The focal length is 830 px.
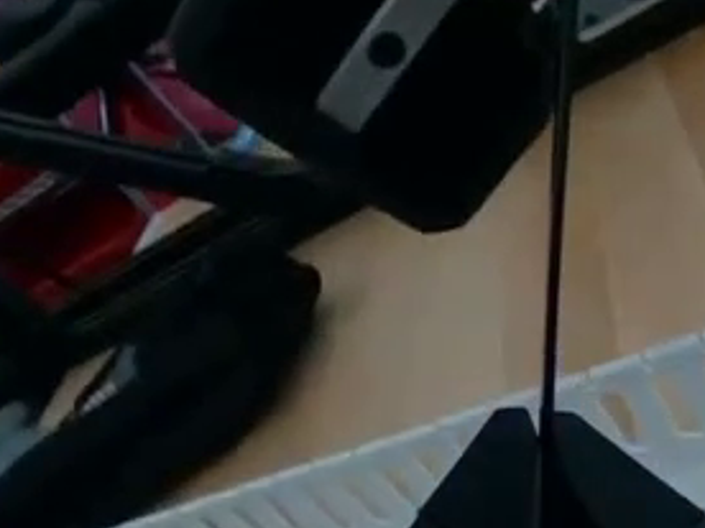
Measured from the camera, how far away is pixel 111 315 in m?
0.52

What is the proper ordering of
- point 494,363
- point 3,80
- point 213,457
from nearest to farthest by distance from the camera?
point 494,363, point 213,457, point 3,80

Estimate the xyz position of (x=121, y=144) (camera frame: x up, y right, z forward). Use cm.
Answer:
(6.0, -11.6, 44.5)

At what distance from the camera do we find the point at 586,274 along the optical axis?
0.30 meters

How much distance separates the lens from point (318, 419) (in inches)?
13.37

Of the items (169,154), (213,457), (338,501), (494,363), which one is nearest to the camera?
(338,501)

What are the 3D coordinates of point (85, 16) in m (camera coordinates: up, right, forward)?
(0.194, -0.208, 0.698)

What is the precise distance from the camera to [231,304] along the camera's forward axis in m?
0.37

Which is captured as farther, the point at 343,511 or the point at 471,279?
the point at 471,279

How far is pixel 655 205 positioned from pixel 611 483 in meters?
0.24

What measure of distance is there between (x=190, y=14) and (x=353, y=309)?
0.25 metres

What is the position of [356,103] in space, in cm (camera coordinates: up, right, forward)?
(2.8, 0.1, 15.1)

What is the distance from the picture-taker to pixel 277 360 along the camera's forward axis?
0.36 metres

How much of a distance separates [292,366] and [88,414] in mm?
89

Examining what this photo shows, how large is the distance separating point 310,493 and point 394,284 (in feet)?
0.51

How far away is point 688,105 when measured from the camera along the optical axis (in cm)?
33.1

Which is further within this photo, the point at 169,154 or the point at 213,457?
the point at 169,154

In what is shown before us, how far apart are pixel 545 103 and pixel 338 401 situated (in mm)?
204

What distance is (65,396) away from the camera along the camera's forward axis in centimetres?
50.3

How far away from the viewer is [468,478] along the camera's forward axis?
83mm

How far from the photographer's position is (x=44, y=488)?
1.171ft

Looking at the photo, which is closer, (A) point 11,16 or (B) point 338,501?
(B) point 338,501

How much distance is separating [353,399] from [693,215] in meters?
0.15
